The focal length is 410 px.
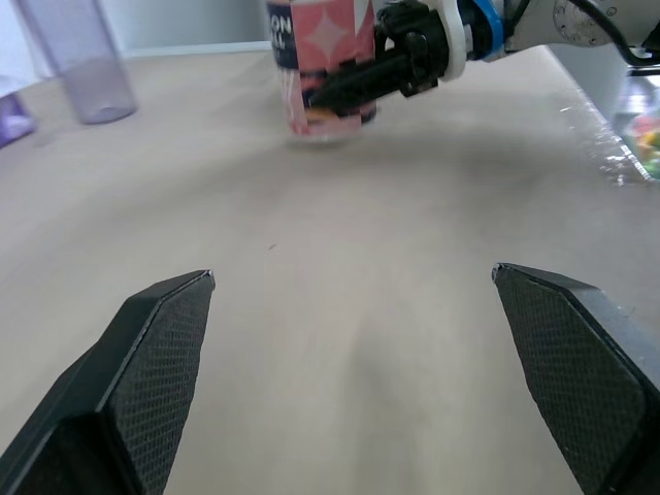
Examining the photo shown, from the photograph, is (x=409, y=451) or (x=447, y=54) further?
(x=447, y=54)

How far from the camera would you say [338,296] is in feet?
0.660

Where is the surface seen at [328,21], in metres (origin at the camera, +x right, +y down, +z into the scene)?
(-0.002, -0.155, 0.275)

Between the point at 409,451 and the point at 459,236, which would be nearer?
the point at 409,451

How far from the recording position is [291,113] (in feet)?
1.056

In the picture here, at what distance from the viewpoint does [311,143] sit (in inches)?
14.33

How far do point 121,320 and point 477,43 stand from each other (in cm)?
31.7

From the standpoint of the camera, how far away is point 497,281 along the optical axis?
0.104 metres

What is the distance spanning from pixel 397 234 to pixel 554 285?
162 mm

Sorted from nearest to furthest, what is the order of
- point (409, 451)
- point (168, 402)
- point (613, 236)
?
1. point (168, 402)
2. point (409, 451)
3. point (613, 236)

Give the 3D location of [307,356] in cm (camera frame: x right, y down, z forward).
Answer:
(-1.0, 4.6, 17.2)

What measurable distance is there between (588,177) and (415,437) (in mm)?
229

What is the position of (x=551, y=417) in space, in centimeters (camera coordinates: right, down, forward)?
(4.3, 3.3, 7.8)

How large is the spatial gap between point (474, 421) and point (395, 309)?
0.062 metres

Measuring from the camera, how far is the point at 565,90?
1.404 feet

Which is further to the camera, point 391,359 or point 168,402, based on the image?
point 391,359

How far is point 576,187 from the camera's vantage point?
0.266m

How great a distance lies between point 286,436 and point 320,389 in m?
0.023

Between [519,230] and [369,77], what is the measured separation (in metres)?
0.145

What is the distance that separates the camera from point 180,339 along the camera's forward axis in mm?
80

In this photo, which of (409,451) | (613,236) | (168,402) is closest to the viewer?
(168,402)

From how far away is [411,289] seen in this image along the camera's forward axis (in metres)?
0.200

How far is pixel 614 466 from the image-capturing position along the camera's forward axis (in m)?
0.061
